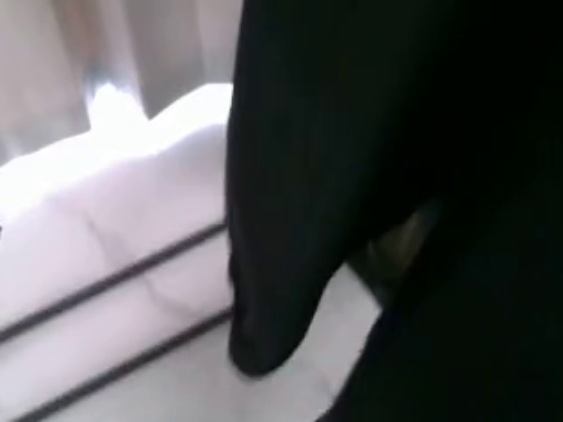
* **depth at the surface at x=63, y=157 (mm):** 998
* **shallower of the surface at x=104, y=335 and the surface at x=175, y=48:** surface at x=104, y=335
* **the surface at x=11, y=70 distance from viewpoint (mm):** 898
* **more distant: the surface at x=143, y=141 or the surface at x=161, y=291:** surface at x=143, y=141
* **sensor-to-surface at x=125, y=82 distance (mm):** 1057
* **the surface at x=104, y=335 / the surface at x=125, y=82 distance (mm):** 481
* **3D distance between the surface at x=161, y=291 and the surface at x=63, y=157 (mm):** 320
